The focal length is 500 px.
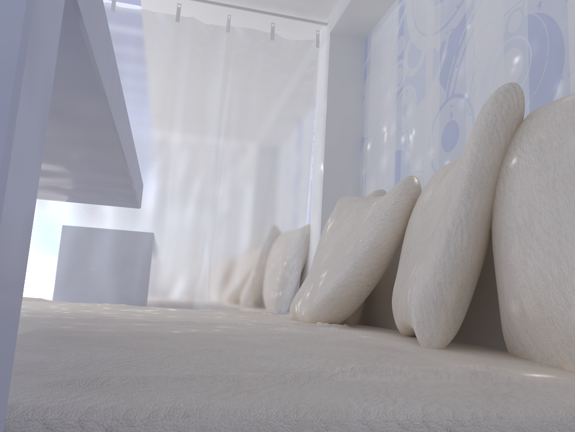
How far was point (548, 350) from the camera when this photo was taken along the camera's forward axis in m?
0.74

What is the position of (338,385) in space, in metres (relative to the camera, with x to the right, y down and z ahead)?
(0.05, 0.16, 0.48)

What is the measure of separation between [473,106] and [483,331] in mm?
807

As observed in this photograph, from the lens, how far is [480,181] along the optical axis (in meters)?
0.93

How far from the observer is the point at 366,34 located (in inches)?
105

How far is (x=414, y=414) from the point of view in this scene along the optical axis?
0.39 m

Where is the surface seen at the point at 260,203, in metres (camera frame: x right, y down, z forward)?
(-0.13, -0.06, 2.51)

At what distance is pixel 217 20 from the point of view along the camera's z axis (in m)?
2.82

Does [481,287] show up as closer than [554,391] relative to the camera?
No

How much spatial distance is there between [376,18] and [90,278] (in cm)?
187

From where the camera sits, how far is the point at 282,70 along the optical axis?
265 centimetres

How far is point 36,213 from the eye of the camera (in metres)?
2.28

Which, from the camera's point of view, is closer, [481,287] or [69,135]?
[69,135]

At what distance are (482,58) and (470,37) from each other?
0.13 metres

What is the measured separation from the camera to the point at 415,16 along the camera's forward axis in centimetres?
212

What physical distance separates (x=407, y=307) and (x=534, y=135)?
0.40m

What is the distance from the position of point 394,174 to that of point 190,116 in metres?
1.06

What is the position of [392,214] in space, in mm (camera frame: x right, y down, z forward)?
(296, -6, 1401)

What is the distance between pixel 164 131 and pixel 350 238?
130cm

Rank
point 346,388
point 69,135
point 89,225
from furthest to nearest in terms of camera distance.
point 89,225 > point 69,135 > point 346,388

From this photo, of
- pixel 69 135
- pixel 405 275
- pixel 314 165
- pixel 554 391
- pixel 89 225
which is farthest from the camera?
pixel 314 165

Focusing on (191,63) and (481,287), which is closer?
(481,287)

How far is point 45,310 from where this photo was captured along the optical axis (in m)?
1.40
